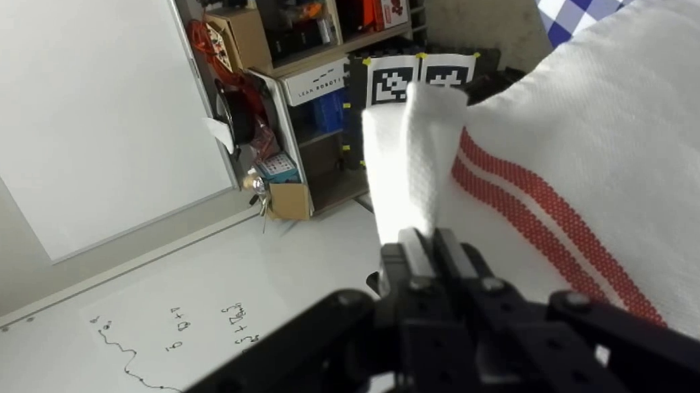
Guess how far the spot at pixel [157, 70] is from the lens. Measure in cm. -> I'd say 230.7 centimeters.
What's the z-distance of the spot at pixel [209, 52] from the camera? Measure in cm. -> Roughly 227.2 centimeters from the viewpoint.
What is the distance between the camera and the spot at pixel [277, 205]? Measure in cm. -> It's about 230.2 centimeters away.
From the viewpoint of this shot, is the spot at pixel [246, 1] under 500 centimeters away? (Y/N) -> Y
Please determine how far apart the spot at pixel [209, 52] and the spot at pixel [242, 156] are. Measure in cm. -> Best guess: 50.9 centimeters.
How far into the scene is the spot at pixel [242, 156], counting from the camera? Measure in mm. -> 2437 millimeters from the camera.
